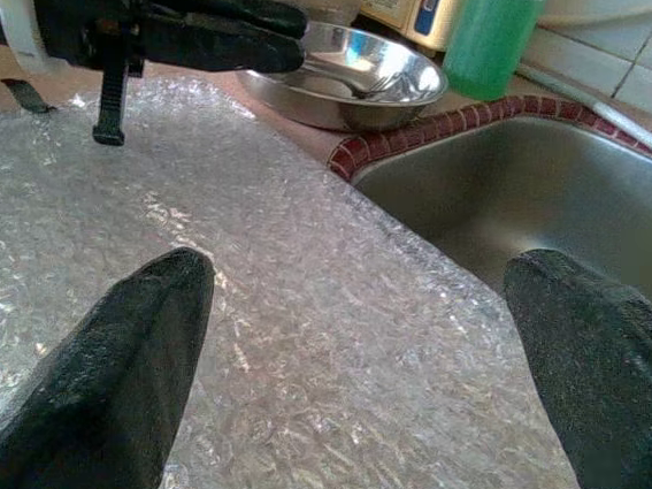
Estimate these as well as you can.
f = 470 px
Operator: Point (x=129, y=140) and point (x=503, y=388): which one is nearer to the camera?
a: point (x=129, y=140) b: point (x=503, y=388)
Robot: b
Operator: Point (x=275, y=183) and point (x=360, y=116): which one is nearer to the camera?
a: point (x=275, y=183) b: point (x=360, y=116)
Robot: a
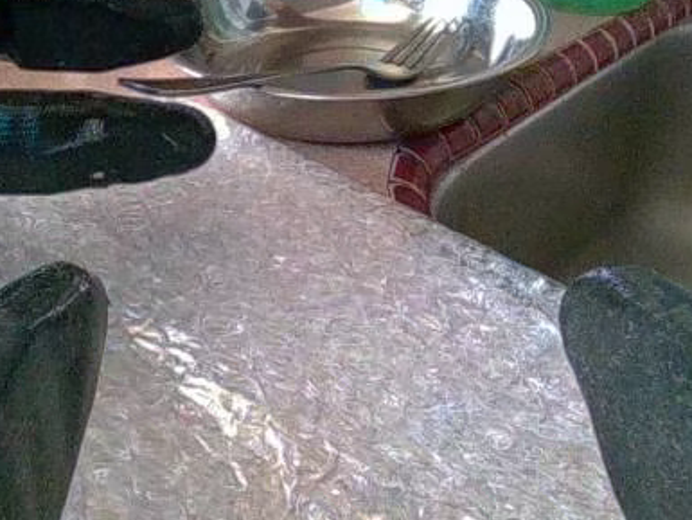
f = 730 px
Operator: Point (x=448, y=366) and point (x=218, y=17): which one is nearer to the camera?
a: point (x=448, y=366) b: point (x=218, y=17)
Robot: a
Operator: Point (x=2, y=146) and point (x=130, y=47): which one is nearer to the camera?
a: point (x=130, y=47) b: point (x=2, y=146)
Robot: b
